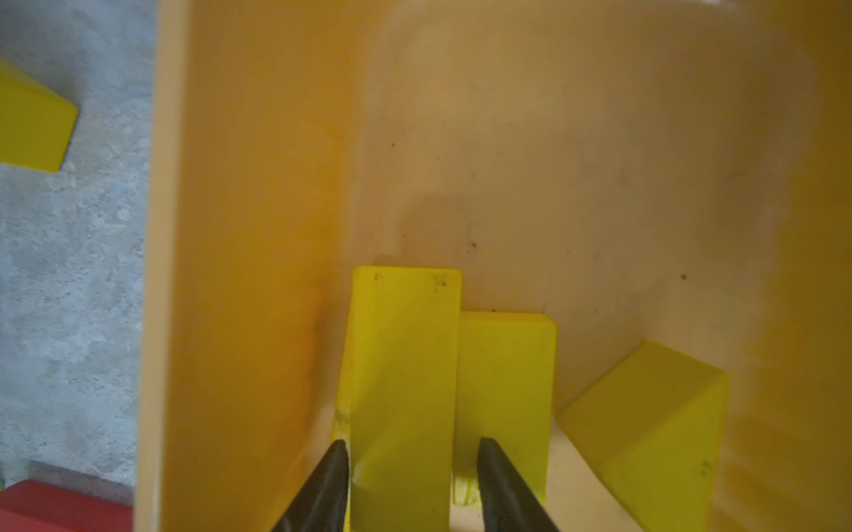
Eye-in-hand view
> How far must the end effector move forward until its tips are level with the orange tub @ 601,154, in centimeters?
About 4.4 cm along the axis.
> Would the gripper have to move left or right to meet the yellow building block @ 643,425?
Right, no doubt.
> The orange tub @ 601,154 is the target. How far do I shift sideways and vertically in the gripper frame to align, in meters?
To line the gripper up with the orange tub @ 601,154 in its own frame, it should move 0.061 m right and 0.079 m up.
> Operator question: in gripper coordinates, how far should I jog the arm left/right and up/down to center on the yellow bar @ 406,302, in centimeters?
The in-plane displacement from the gripper axis to the yellow bar @ 406,302 amounts to 0.3 cm left and 4.7 cm up.
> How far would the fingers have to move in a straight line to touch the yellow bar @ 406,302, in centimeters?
The fingertips are 4.8 cm from the yellow bar @ 406,302.
